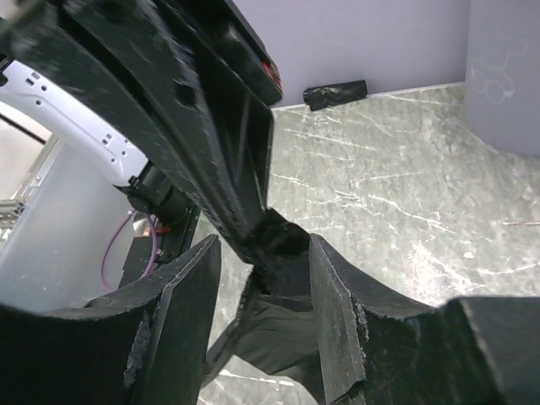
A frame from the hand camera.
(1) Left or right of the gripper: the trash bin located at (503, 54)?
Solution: Right.
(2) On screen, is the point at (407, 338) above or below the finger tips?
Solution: Below.
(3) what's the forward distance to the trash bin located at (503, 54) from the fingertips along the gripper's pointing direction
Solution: 11.7 in.
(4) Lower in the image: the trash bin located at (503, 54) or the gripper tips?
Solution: The gripper tips.
